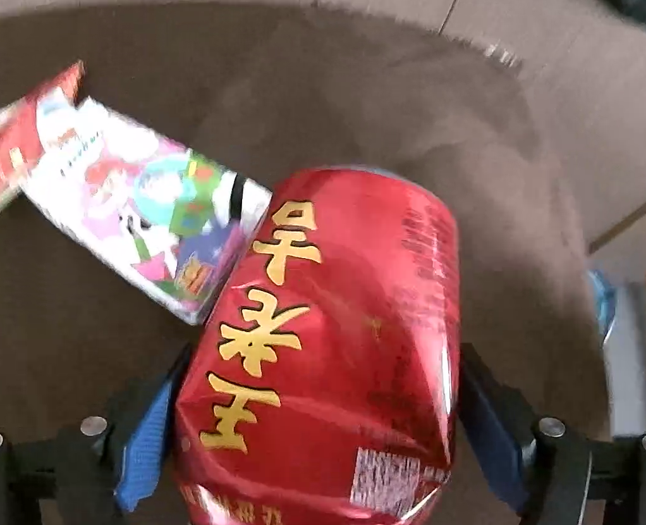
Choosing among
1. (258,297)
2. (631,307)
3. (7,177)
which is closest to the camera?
(258,297)

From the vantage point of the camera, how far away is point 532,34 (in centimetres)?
24.7

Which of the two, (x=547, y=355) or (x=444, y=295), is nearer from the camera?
(x=444, y=295)

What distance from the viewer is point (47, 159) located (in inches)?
5.02

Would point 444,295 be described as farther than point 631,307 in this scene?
No

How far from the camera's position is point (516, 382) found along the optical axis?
0.474 ft

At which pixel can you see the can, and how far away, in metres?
[327, 357], 0.082 metres

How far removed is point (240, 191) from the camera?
0.462 feet

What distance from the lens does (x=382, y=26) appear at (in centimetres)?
24.5

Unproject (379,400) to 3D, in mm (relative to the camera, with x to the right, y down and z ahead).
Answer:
(12, 29, 79)

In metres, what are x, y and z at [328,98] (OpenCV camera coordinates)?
(0.003, -0.088, 0.198)

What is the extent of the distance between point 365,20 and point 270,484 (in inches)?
11.22

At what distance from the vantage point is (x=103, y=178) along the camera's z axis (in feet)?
0.43

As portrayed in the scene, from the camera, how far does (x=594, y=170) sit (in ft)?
1.27

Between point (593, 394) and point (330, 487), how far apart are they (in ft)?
0.51

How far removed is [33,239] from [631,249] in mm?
786

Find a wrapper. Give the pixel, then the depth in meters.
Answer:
(118, 200), 0.130 meters

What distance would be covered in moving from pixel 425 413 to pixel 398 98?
0.18 m

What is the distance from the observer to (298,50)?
21.4cm
